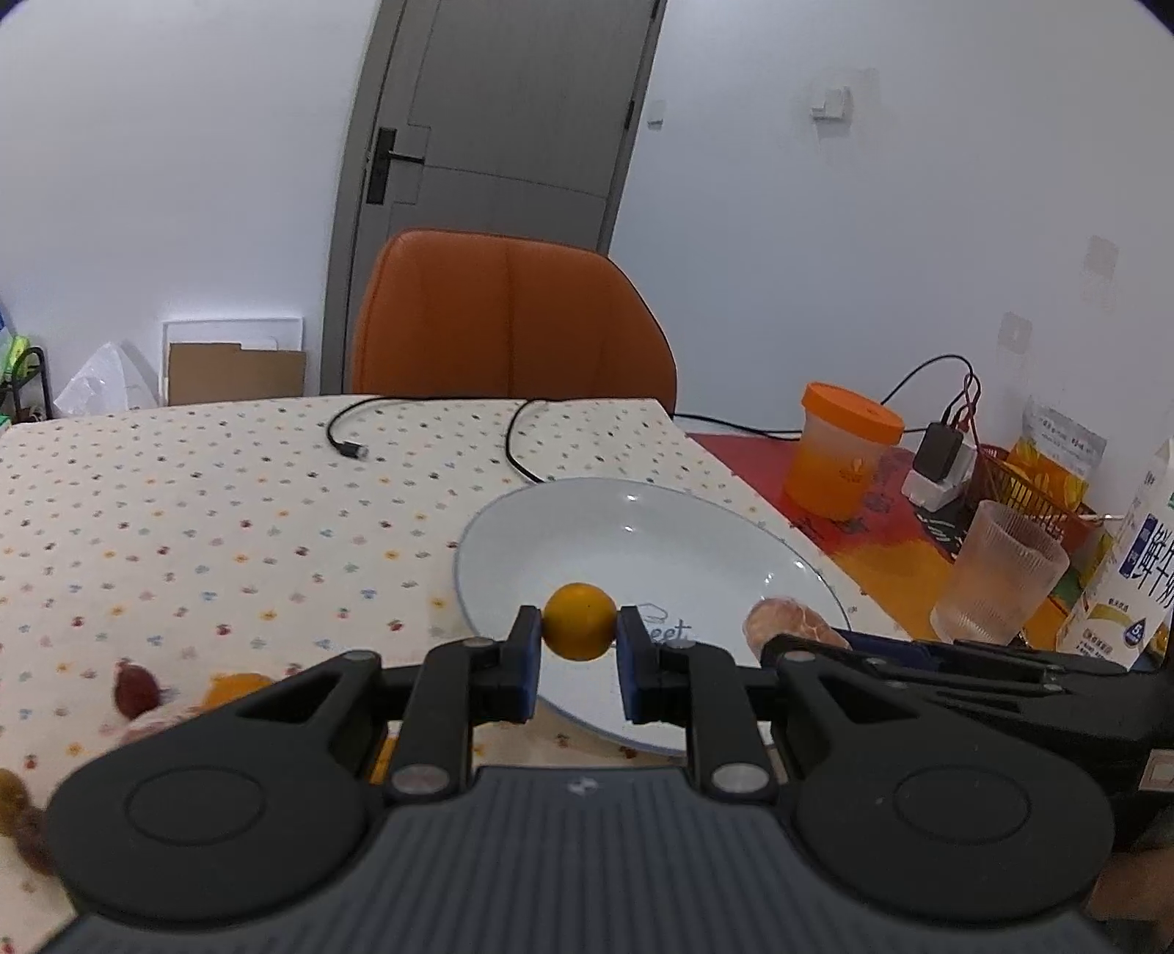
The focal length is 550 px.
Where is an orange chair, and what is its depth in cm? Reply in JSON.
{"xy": [507, 323], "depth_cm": 70.2}
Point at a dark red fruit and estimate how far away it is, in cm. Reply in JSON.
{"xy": [136, 690], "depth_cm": 15.3}
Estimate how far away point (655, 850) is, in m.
0.048
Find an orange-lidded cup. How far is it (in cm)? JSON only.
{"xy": [844, 456], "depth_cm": 44.7}
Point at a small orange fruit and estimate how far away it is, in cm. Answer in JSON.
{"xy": [580, 621], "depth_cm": 13.9}
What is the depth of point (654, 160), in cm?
145.6
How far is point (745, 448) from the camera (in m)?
0.590
